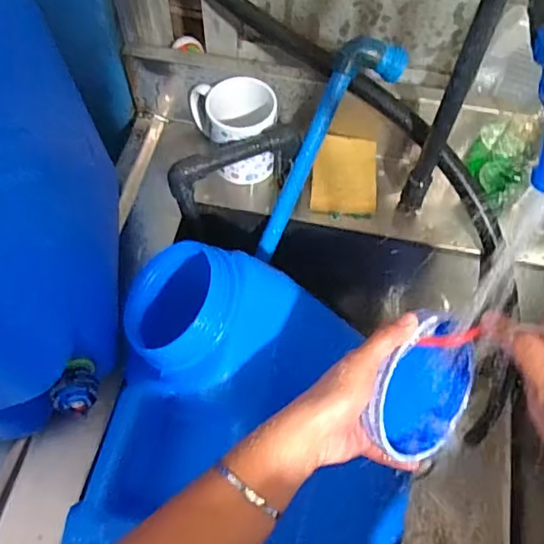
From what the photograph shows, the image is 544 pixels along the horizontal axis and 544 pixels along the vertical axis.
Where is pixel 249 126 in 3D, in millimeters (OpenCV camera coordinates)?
(-25, -162, 609)

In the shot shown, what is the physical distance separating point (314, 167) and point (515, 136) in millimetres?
215

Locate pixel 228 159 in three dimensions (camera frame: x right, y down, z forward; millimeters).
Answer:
(-46, -118, 577)

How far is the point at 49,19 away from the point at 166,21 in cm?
18.4

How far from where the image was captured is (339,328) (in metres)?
0.54

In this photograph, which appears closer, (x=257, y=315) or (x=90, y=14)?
(x=257, y=315)

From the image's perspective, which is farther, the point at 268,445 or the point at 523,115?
the point at 523,115

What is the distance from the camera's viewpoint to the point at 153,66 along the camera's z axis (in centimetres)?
65.2

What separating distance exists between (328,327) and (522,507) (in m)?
0.49

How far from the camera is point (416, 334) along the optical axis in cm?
41.0

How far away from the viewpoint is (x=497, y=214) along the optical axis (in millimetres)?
610

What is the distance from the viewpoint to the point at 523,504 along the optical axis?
79.0cm

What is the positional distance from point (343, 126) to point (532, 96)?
0.709 feet

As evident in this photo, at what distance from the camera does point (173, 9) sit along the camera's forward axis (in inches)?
37.00

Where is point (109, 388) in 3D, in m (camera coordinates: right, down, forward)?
(-0.157, 0.113, 0.530)

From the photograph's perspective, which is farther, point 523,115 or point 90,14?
point 90,14

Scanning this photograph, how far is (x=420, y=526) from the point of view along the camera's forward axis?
0.81 m

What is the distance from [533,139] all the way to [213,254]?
1.139 feet

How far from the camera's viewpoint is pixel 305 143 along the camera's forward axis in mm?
605

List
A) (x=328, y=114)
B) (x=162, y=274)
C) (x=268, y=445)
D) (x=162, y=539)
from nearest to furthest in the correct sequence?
(x=162, y=539) → (x=268, y=445) → (x=162, y=274) → (x=328, y=114)

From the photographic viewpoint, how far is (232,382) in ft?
1.54

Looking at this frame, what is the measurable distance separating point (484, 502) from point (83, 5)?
848 mm

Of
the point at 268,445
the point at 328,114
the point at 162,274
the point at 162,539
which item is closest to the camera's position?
the point at 162,539
